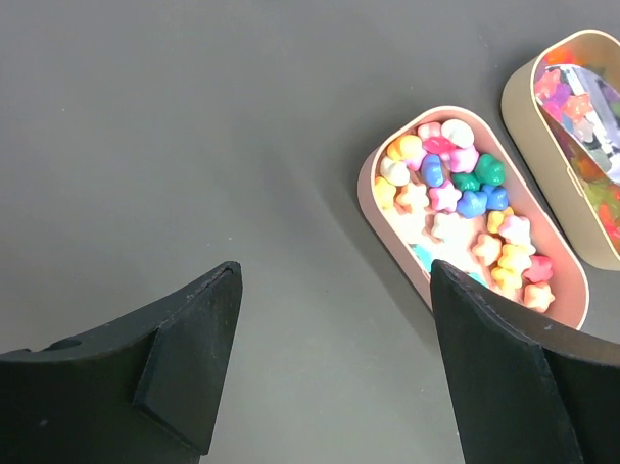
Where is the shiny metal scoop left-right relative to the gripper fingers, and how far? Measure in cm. right 22.4
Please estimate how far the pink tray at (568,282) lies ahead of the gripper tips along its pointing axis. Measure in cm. 7.5
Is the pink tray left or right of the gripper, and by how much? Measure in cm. right 17.5
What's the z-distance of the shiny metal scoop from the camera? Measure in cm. 32.0
